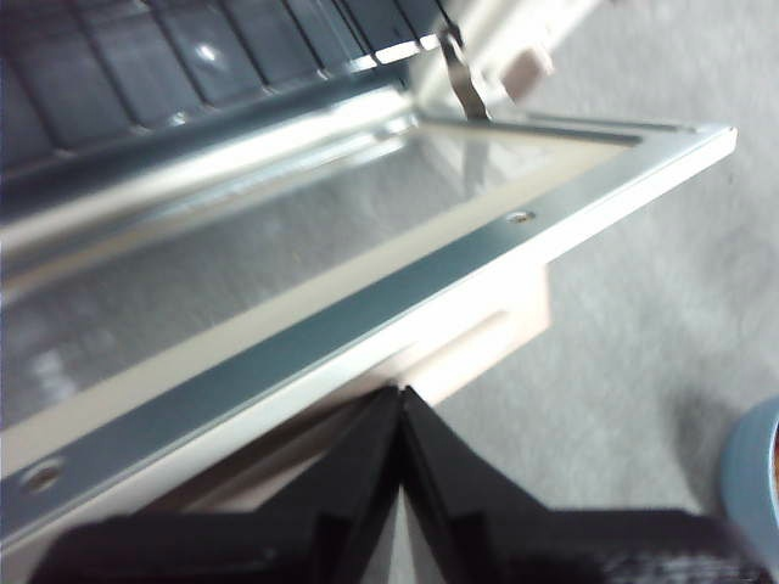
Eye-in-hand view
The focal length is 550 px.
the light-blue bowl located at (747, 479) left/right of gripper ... right
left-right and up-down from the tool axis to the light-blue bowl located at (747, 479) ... 8.0 in right / 5.8 in down
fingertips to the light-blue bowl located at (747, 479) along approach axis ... 6.4 in
